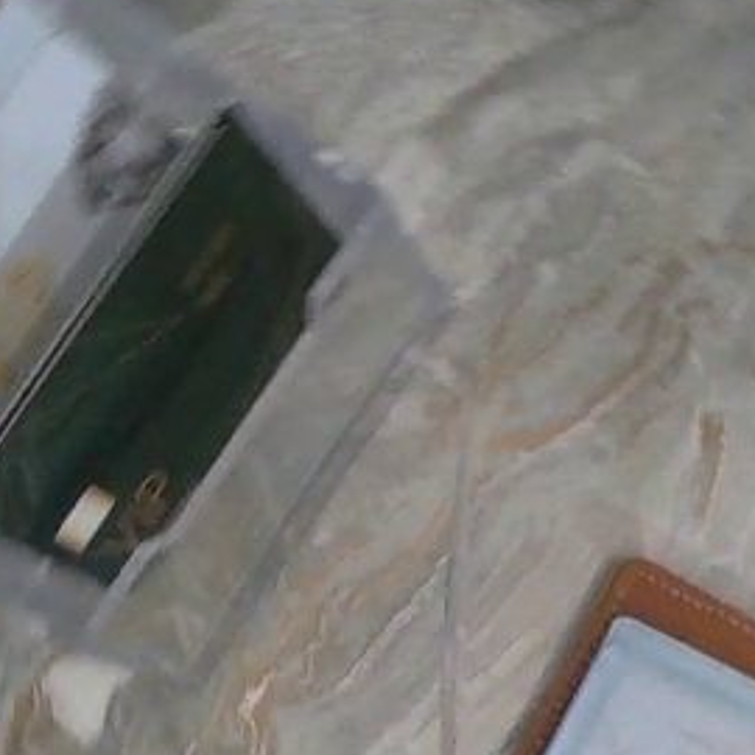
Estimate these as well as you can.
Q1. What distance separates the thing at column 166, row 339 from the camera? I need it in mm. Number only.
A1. 210

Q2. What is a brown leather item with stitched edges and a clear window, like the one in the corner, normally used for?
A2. Probably holding a card or badge

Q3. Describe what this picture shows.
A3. A slightly blurry close view of a grey and tan marbled surface, with a greyish frame around a dark green area on the left and a brown stitched-edge item with a pale centre at the lower right.

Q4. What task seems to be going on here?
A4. It isn't clear, but the camera may be moving over a marbled surface to handle the items on it.

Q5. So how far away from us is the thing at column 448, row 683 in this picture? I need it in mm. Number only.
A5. 242

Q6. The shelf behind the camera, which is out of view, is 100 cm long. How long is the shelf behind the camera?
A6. The shelf behind the camera is 100 cm long.

